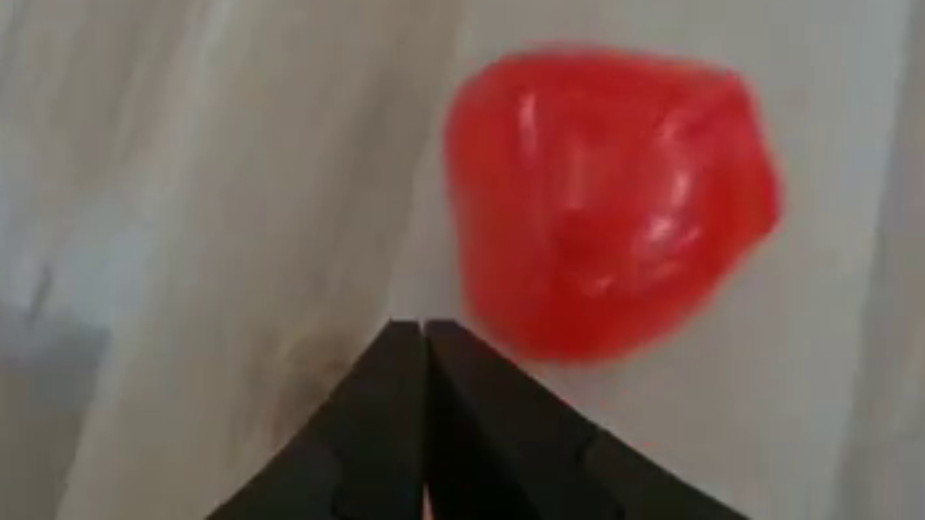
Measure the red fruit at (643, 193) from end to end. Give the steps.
Physical span ≈ 5.2 cm
Opposite edges: (457, 220), (775, 174)
Span in pixels = √((775 − 457)² + (220 − 174)²) = 321 px
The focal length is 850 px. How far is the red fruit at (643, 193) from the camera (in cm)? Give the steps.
Depth = focal length × physical span / span in pixels = 850 × 5.2 / 321 = 13.8 cm
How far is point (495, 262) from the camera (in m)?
0.137
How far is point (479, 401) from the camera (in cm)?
8.0
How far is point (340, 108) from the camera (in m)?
0.154
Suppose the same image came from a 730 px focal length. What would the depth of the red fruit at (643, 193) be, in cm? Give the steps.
Depth = focal length × physical span / span in pixels = 730 × 5.2 / 321 = 11.8 cm
